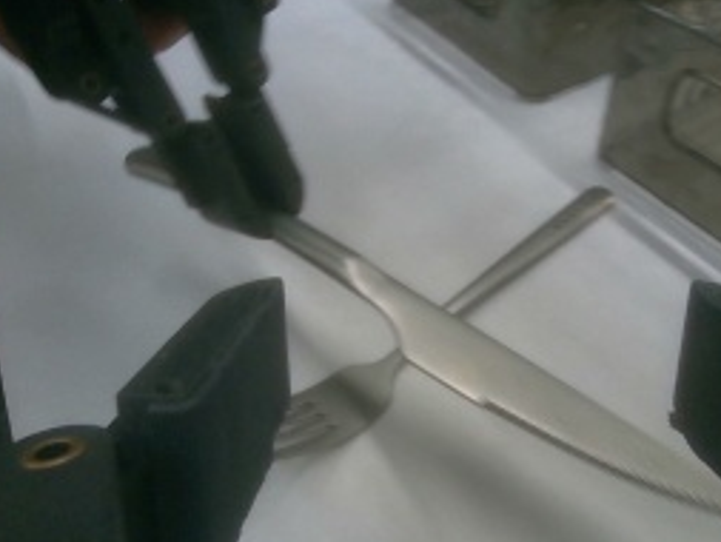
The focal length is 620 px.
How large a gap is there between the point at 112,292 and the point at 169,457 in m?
0.202

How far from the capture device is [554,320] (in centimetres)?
22.2

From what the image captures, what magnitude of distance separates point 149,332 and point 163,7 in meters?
0.114

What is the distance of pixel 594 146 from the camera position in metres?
0.287

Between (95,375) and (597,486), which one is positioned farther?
(95,375)

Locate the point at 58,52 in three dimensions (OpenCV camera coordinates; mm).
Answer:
(-72, -53, 158)

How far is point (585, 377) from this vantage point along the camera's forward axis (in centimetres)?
20.4

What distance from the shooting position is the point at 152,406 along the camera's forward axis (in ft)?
0.221

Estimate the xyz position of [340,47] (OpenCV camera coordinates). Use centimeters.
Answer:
(-1.1, -13.2, 37.0)

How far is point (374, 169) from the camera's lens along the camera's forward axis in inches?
11.45

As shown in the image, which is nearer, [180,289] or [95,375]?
[95,375]

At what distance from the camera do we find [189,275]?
0.841 feet

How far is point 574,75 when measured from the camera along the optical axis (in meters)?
0.314

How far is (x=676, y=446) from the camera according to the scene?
18.4cm

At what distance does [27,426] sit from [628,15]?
0.855 feet

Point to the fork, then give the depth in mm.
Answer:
(351, 397), 207 mm

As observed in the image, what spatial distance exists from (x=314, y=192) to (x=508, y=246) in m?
0.091
